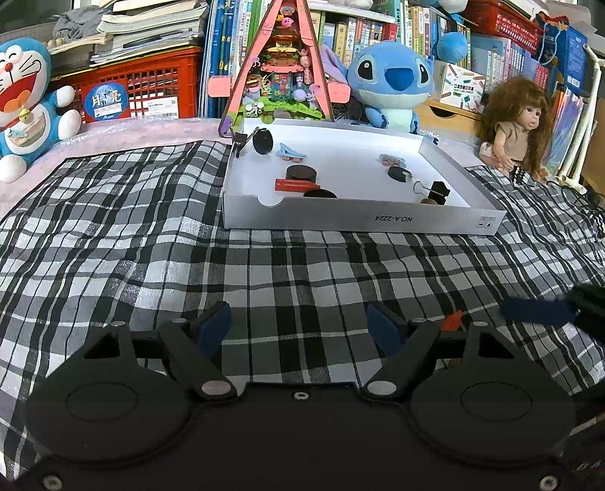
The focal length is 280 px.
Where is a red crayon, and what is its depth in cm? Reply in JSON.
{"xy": [297, 185], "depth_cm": 28.2}
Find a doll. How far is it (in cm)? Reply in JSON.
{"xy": [518, 128], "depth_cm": 43.8}
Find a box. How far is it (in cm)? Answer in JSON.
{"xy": [363, 223], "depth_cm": 23.9}
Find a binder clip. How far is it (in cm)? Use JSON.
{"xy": [435, 191], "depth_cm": 28.1}
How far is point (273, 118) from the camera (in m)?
0.388
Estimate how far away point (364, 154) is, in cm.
38.3
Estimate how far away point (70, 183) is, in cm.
26.0
